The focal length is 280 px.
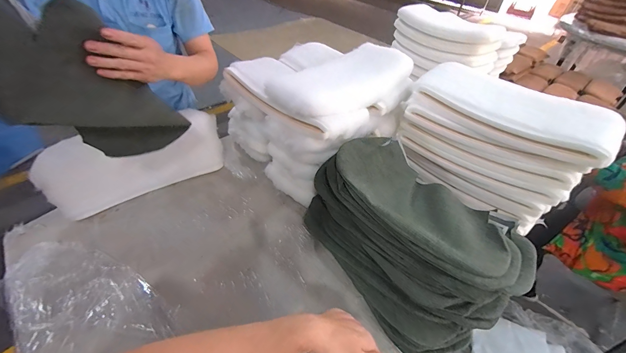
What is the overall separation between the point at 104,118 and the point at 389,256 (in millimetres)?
657

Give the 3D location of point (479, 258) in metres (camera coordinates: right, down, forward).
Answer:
(0.341, 0.167, 0.571)

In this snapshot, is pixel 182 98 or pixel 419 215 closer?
pixel 419 215

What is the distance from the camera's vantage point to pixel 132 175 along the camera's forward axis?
837 mm

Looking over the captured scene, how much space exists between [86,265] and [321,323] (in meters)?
0.660

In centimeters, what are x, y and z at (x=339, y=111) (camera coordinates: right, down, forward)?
(6.6, -16.4, 70.1)

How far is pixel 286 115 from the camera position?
2.352ft

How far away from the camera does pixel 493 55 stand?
3.899 ft

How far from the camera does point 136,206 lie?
851 mm

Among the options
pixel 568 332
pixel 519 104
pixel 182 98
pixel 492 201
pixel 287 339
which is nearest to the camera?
pixel 287 339

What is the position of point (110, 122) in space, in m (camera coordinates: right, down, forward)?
(-0.399, -0.105, 0.549)

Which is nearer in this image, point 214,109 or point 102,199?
point 102,199

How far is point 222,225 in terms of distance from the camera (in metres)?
0.832

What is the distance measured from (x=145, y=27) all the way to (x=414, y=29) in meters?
1.125

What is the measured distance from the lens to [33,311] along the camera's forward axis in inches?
24.75

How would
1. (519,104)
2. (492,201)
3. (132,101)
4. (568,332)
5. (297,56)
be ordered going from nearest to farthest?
(132,101) → (519,104) → (492,201) → (297,56) → (568,332)

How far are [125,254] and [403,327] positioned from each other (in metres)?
0.714

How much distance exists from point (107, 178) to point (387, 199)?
2.572 ft

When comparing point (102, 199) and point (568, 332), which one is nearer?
point (102, 199)

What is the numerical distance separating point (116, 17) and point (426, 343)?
105.4cm

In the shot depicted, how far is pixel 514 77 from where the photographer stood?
2.271 meters

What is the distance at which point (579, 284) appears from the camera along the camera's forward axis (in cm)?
140.0

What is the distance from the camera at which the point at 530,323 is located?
1.331 meters
